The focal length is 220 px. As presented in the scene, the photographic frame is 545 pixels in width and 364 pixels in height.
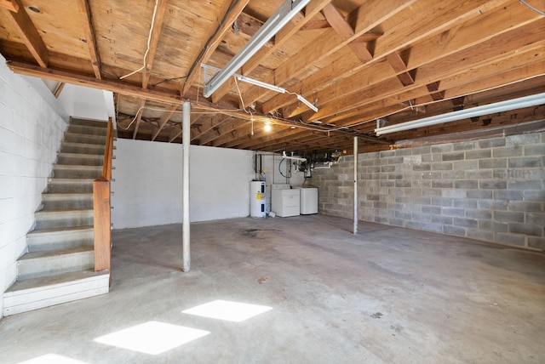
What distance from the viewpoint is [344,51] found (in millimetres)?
2184

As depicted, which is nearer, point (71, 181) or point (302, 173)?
point (71, 181)

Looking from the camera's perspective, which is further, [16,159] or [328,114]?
[328,114]

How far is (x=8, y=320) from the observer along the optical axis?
71.1 inches

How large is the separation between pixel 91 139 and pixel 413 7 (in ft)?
14.8

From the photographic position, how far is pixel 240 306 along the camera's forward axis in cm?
208

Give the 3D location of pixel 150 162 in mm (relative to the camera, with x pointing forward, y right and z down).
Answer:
(5738, -3153, -516)

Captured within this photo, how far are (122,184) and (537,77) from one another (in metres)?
7.34

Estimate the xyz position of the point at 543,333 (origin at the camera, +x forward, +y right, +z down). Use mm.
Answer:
(1723, 2101, 1177)

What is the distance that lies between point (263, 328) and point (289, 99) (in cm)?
259

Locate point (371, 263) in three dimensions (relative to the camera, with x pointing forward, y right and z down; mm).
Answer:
(3186, 1421, 1165)

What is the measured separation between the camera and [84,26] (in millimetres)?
1578

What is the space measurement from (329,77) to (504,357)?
2.65 meters

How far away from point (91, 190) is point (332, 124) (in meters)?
4.05

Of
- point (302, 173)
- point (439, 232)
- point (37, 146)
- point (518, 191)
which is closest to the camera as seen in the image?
point (37, 146)

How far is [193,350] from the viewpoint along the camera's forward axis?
5.02ft

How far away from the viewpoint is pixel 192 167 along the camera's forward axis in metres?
6.30

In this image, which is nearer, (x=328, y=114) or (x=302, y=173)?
(x=328, y=114)

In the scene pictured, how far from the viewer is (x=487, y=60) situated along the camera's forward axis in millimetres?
1965

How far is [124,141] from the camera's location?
541 cm

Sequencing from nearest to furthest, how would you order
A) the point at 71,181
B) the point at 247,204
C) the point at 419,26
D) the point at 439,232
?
the point at 419,26 < the point at 71,181 < the point at 439,232 < the point at 247,204

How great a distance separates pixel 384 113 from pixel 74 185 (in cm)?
457

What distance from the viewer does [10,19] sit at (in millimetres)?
1607
